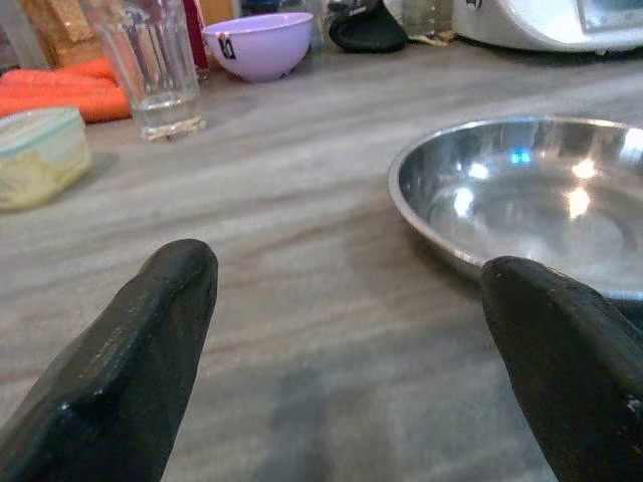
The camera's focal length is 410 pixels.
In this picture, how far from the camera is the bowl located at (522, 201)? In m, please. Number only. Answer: 0.211
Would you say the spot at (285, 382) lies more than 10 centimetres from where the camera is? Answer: yes
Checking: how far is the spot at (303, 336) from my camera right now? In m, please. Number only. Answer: 0.159
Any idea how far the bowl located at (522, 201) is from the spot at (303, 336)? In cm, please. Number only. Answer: 13.5
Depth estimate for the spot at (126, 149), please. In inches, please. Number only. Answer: 14.2
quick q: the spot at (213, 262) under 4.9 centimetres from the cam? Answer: no
